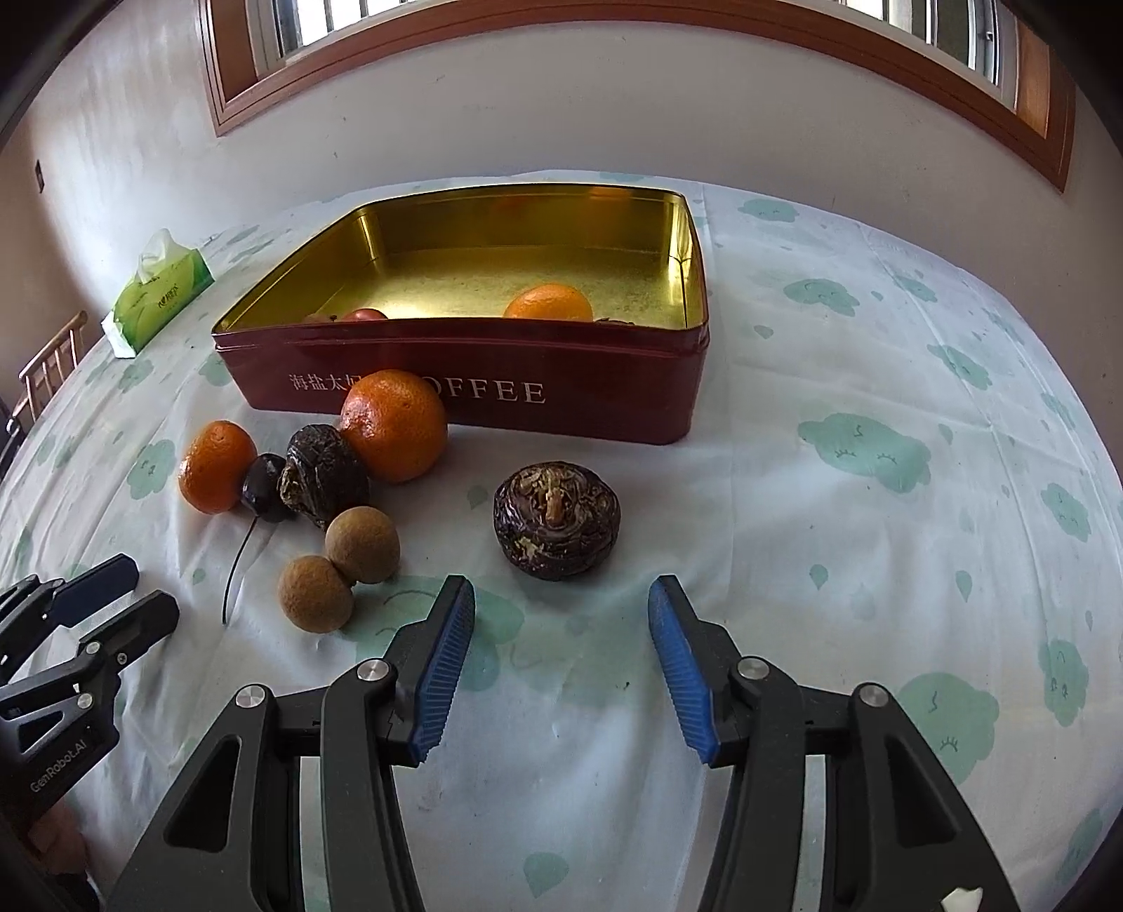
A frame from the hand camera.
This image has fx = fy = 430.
Quick one: the dark wrinkled fruit @ [555, 514] wider than 70 mm? No.
Determine whether the orange @ [391, 419] must move left or right to become horizontally centred in the image. Right.
